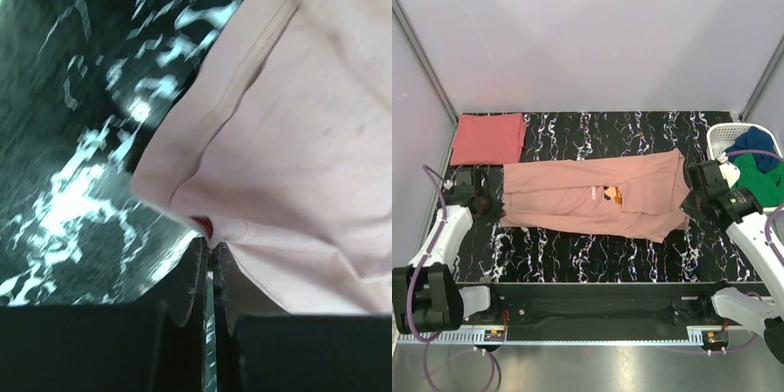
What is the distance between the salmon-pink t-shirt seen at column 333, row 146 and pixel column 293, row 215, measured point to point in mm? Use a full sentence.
A string stretched from the salmon-pink t-shirt seen at column 333, row 146 to pixel column 293, row 215 would measure 55 millimeters.
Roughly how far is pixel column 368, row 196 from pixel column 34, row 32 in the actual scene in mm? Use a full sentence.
The 3D distance between pixel column 368, row 196 and pixel column 34, row 32 comes to 238 millimeters.
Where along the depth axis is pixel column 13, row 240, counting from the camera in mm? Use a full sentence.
The z-distance from the camera to pixel column 13, row 240 is 197 millimeters.
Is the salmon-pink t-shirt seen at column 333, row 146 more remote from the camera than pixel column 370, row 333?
yes
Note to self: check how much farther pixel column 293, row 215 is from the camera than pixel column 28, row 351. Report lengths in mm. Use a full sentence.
Along the optical axis, pixel column 293, row 215 is offset behind pixel column 28, row 351 by 217 millimeters.
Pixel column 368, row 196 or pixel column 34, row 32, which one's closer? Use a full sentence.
Of pixel column 34, row 32 and pixel column 368, row 196, the camera is closer to pixel column 34, row 32.
